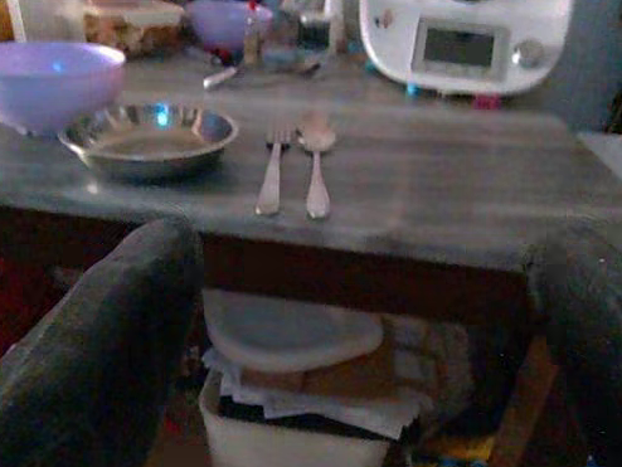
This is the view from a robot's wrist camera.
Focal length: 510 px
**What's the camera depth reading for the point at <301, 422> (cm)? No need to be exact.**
79 cm

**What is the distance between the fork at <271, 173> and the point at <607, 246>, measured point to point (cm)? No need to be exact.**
33 cm

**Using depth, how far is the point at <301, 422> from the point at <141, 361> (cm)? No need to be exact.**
77 cm

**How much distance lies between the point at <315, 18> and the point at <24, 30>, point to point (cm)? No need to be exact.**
42 cm

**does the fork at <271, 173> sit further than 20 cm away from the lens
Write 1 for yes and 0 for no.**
1

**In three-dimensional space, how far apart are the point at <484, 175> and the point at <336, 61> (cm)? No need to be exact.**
44 cm

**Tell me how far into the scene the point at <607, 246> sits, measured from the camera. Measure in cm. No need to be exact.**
9 cm

